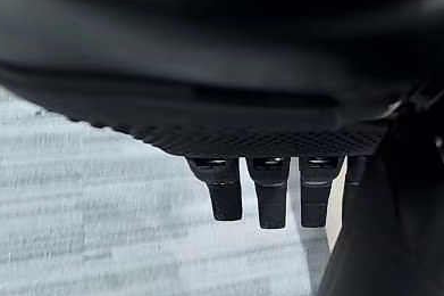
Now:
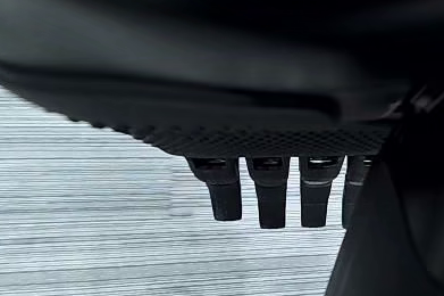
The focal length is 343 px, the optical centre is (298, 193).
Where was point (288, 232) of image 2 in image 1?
[219, 262]
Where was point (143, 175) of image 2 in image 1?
[49, 218]
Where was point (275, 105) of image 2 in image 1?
on the gripper
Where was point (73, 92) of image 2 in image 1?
on the gripper
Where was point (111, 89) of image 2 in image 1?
on the gripper
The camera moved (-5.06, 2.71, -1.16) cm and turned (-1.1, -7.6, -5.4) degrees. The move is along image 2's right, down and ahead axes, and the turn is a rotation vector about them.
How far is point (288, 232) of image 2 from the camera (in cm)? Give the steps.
Same point in image 1: (219, 262)
Lens distortion: small
Without the rotation = (219, 262) rotated by (1.1, 7.6, 5.4) degrees = (260, 248)
Disparity in x = 260 - 288 = -28 px
Pixels from centre = 260 - 298 = -38 px
Depth = (focal length · move right - pixels from centre · move ahead) / disparity = (343 · (-5.06) - (-38) · (-1.16)) / (-28) = (-1735.58 - 44.08) / (-28) = -1779.66 / (-28) = 63.6 cm
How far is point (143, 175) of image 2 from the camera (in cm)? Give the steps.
Same point in image 1: (49, 218)
Lens distortion: small
Without the rotation = (49, 218) rotated by (1.1, 7.6, 5.4) degrees = (112, 190)
Disparity in x = 112 - 143 = -31 px
Pixels from centre = 112 - 298 = -186 px
Depth = (focal length · move right - pixels from centre · move ahead) / disparity = (343 · (-5.06) - (-186) · (-1.16)) / (-31) = (-1735.58 - 215.76) / (-31) = -1951.34 / (-31) = 62.9 cm
